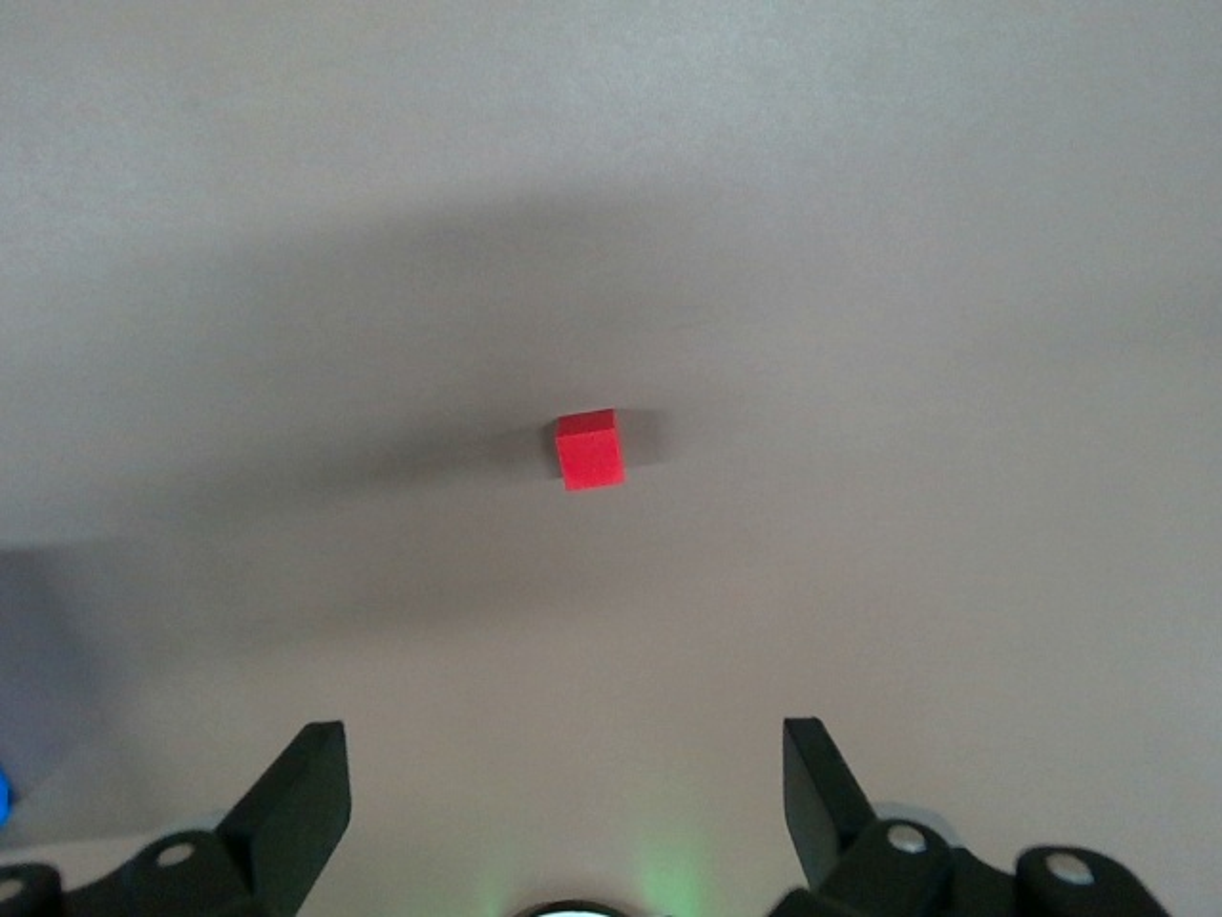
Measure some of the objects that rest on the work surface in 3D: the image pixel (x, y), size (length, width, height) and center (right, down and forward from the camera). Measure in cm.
1. red cube: [589, 449], [3.7, 3.6, 3.4], [-1.2, -0.7, 44.6] cm

